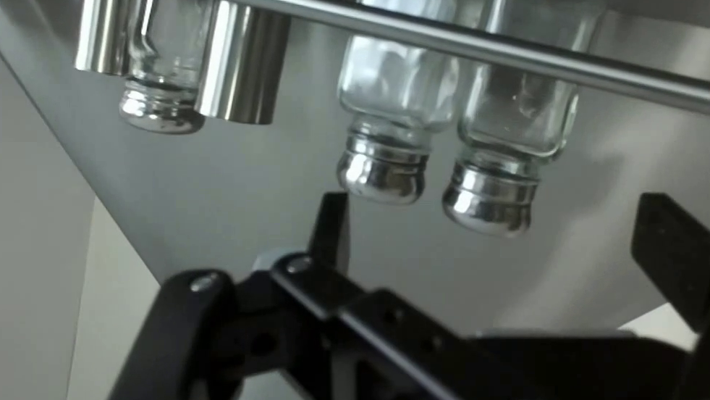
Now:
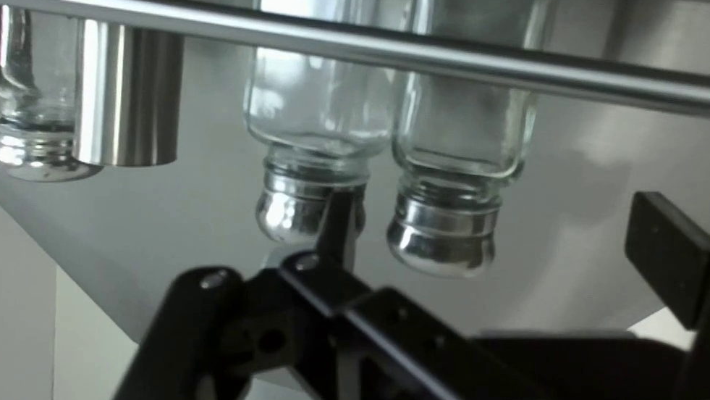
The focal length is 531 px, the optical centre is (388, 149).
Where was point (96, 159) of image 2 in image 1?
[214, 113]
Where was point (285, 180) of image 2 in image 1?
[366, 144]
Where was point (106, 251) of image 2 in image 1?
[166, 209]
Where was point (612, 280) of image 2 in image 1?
[623, 272]
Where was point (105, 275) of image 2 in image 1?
[162, 232]
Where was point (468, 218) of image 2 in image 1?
[513, 187]
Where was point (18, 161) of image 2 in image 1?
[139, 112]
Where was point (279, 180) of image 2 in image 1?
[360, 143]
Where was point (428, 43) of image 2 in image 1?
[496, 39]
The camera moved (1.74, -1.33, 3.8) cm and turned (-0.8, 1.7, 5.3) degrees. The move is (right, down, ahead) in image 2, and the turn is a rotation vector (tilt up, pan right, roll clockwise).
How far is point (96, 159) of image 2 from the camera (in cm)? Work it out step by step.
Match in image 1: (214, 113)
Lens distortion: small
Without the rotation = (214, 113) rotated by (0.8, -1.7, -5.3) degrees = (193, 122)
Shift in x = 193 - 96 = 97 px
Pixels from centre = 193 - 388 = -195 px
Depth = (focal length * move right - pixels from centre * move ahead) / shift = (531 * 1.74 - (-195) * 3.8) / 97 = (923.94 - (-741)) / 97 = 1664.94 / 97 = 17.2 cm
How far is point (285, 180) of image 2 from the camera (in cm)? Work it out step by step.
Match in image 1: (366, 144)
Lens distortion: small
Without the rotation = (366, 144) rotated by (0.8, -1.7, -5.3) degrees = (349, 139)
Shift in x = 349 - 285 = 64 px
Pixels from centre = 349 - 388 = -39 px
Depth = (focal length * move right - pixels from centre * move ahead) / shift = (531 * 1.74 - (-39) * 3.8) / 64 = (923.94 - (-148.2)) / 64 = 1072.14 / 64 = 16.8 cm
